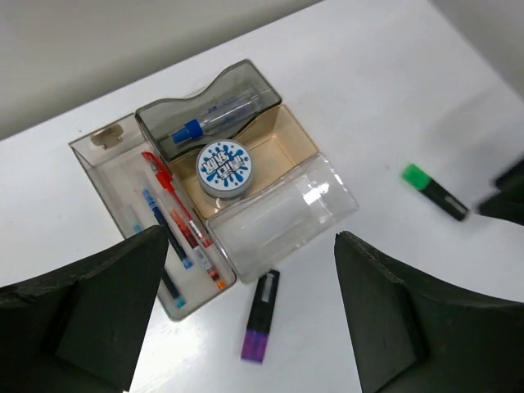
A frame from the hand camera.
What's the distance from my viewpoint to the blue pen seen at (x=129, y=213) (m)?
=> 0.398 metres
side-to-side offset of the organiser seen at (x=142, y=173) from fingertips
Give it in m.
=> 0.150 metres left
What's the depth to the organiser seen at (x=142, y=173) (m)?
=> 0.415 metres
How far is the blue pen seen at (x=129, y=213) displaced sideways from the gripper fingers (m)?
=> 0.160 metres left
Would a move to the left bring the gripper in line with the green highlighter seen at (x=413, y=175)?
=> no
